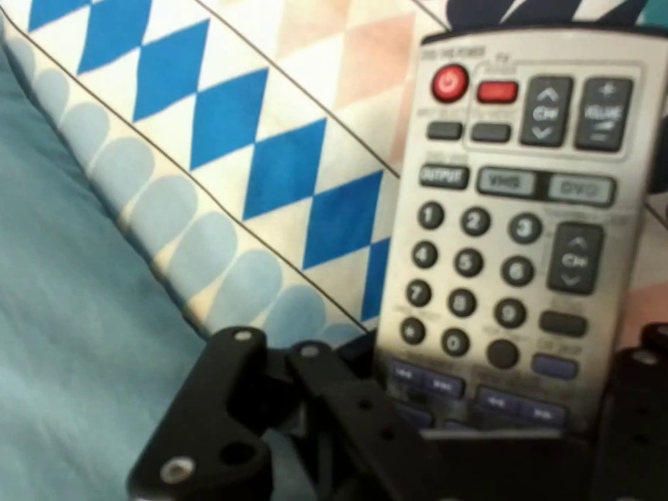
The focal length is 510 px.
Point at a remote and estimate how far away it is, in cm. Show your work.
Location: (538, 108)
Opposite edges: (397, 207), (636, 243)
Span in pixels = √((636 - 397)² + (243 - 207)²) = 242 px
True span ≈ 4.6 cm
Distance = focal length · true span / span in pixels = 510 · 4.6 / 242 = 9.7 cm
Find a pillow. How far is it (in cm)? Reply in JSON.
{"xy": [40, 343], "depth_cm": 13.4}
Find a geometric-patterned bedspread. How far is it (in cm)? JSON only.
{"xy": [226, 103], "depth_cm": 16.9}
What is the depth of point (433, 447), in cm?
8.3
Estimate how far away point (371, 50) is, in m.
0.164
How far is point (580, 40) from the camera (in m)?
0.092
